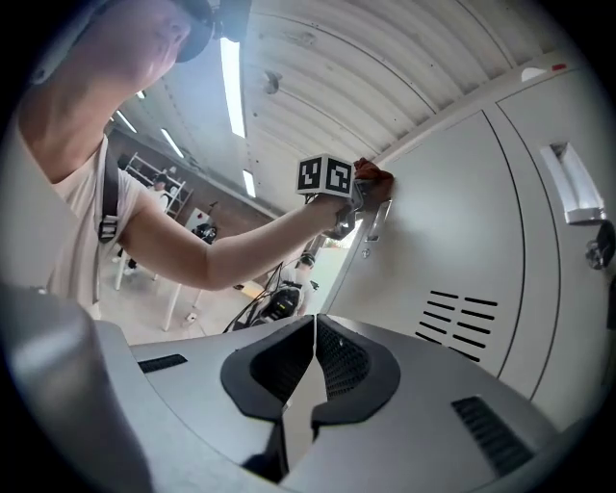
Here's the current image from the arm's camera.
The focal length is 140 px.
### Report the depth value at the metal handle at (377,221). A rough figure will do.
0.27m

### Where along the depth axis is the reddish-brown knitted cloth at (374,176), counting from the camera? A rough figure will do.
0.30m

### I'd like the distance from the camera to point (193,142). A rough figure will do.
2.91m

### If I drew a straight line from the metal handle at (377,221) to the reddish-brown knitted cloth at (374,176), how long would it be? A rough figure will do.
0.11m

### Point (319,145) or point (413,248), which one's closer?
point (413,248)

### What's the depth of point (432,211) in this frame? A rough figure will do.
0.16m

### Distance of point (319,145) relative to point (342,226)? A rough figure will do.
1.85m

